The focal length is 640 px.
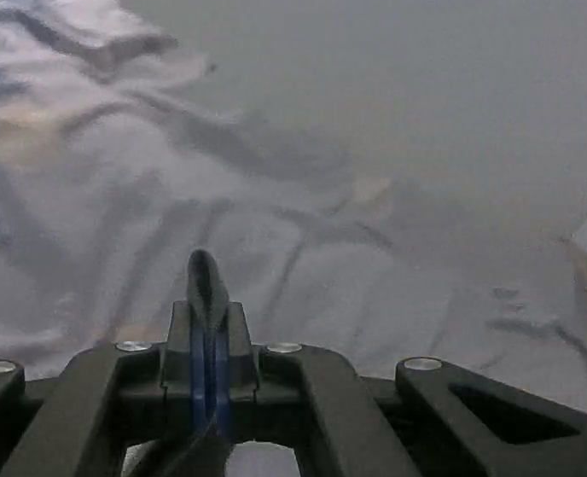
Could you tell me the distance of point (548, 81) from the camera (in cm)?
129.5

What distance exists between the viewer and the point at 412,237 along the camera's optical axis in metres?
1.025

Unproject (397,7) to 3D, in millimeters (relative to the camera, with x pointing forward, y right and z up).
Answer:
(1128, 202, 424)

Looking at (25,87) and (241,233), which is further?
(241,233)

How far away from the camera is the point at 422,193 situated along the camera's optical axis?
1.112 metres

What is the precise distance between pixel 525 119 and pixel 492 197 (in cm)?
18.8

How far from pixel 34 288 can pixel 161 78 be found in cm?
40.3

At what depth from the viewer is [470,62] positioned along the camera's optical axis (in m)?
1.221

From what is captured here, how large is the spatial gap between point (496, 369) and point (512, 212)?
0.618m

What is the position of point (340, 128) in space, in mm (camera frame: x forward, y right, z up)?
(1197, 91, 206)

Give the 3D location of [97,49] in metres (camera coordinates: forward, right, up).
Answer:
(0.768, -0.250, 0.242)

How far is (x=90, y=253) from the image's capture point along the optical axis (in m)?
0.601

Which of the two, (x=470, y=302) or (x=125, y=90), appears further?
(x=470, y=302)

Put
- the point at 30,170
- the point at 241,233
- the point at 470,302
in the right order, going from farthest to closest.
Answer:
the point at 470,302
the point at 241,233
the point at 30,170

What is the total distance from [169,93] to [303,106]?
369 millimetres

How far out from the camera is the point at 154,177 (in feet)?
2.236

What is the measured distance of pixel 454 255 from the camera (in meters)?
1.044

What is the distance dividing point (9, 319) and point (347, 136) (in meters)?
0.810

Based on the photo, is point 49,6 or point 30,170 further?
point 49,6

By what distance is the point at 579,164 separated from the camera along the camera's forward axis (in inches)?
56.20

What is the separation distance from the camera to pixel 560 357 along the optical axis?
1.008 meters

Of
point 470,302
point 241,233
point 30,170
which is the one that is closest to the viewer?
point 30,170

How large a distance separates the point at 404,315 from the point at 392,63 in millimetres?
540
